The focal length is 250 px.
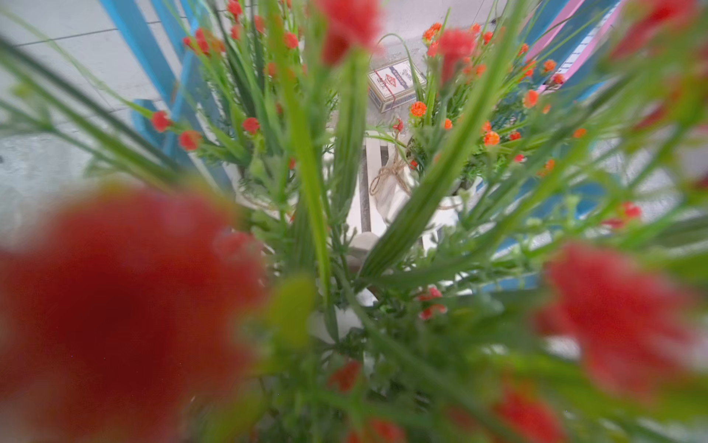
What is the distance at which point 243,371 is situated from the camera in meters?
0.07

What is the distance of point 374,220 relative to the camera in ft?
0.98

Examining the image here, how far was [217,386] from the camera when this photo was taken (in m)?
0.06

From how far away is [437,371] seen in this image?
3.91 inches

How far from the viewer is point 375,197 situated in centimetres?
30.9

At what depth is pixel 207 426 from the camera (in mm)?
66

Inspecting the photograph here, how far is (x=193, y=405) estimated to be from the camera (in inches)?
1.96

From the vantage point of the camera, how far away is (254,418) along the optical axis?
0.09m

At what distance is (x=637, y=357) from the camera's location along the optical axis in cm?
3.7
